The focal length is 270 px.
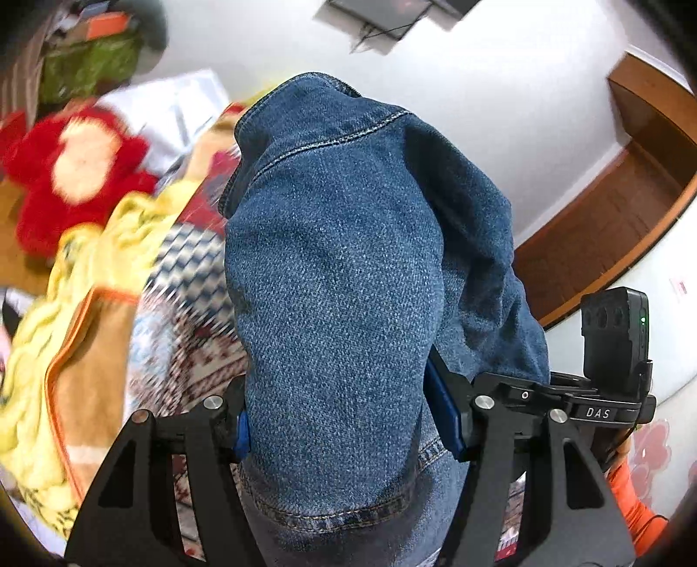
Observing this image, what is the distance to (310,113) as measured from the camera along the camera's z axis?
100 millimetres

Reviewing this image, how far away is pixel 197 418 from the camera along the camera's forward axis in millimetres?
62

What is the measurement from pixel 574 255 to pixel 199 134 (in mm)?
2440

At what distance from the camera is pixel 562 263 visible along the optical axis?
1671mm

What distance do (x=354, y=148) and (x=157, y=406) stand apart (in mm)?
273

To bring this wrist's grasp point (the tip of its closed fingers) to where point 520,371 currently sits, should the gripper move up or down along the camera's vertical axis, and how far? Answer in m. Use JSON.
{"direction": "down", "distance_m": 0.029}

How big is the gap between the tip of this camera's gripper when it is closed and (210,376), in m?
0.216

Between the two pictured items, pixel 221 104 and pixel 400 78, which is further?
pixel 400 78

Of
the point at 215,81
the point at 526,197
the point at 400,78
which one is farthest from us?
the point at 526,197

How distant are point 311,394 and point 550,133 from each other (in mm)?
2154

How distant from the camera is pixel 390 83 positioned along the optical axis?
1.129m

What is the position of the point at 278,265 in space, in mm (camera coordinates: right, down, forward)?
(-23, -5, 83)

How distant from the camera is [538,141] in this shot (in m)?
1.342

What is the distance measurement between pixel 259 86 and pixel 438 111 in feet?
3.298

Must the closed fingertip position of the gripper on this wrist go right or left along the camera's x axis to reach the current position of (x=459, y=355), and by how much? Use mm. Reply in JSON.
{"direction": "right", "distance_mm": 59}

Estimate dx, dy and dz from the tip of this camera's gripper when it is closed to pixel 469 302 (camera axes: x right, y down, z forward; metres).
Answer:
(0.067, -0.023, 0.008)

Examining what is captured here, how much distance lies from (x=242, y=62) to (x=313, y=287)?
4.950 ft

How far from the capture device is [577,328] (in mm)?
1039

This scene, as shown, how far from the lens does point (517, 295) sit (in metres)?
0.161

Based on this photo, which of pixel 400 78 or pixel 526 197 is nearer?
pixel 400 78

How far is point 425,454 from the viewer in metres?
0.093

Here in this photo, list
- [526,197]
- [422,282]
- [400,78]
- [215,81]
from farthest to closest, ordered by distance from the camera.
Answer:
[526,197], [400,78], [215,81], [422,282]

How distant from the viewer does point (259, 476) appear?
6.9 centimetres

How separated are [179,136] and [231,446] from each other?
0.709 meters

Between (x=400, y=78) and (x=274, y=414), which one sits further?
(x=400, y=78)

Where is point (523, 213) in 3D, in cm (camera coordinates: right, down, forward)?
(150.1, -58.1, 190.6)

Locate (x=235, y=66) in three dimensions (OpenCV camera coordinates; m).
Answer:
(-0.590, -1.105, 0.950)
